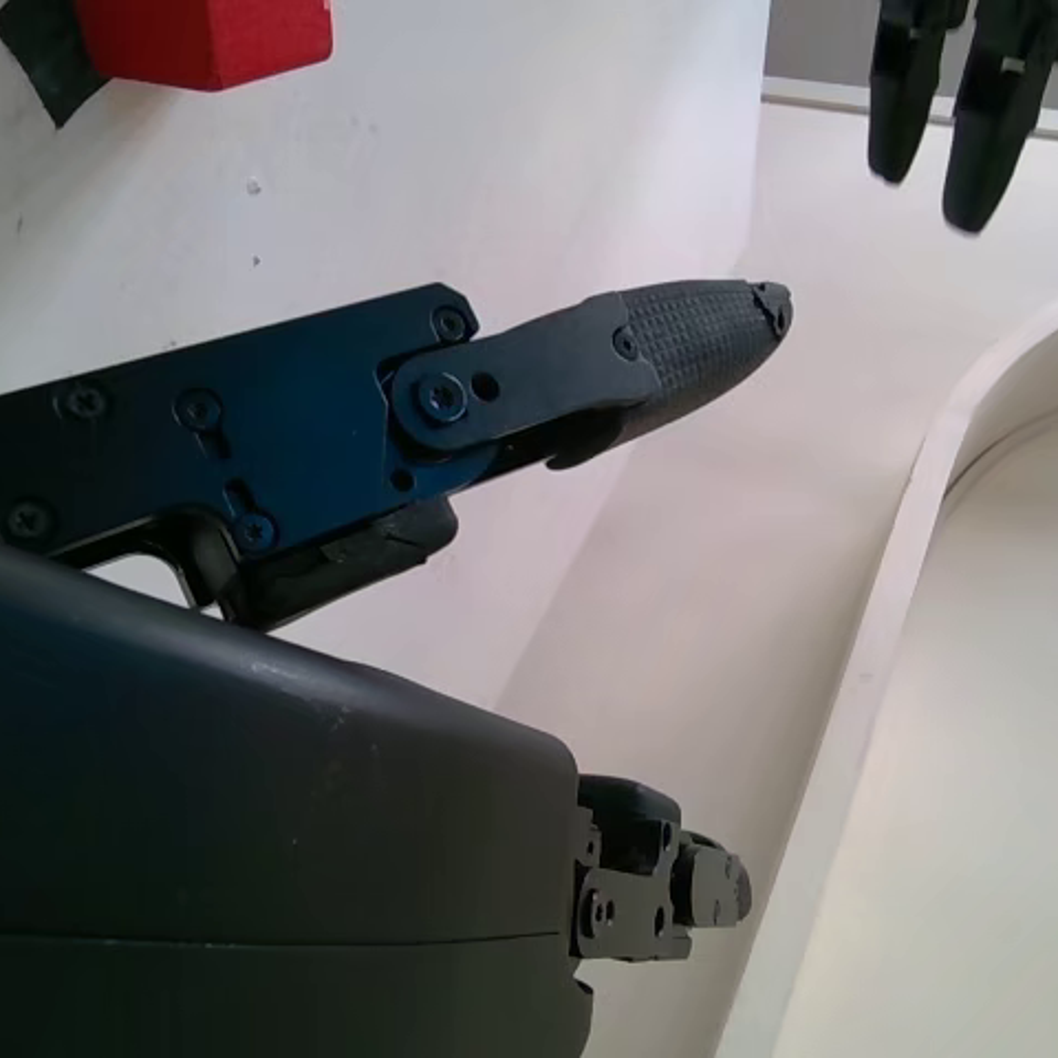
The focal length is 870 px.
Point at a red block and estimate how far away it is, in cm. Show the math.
Pixel: (210, 45)
Endpoints: (87, 45), (331, 45)
Size in the image = 331 - 87 = 244 px
Real size ≈ 6.4 cm
Distance from the camera = focal length * real size / size in the image = 870 * 6.4 / 244 = 22.8 cm
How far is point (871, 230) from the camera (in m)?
1.047
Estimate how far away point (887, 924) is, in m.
0.715
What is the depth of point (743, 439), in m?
0.917
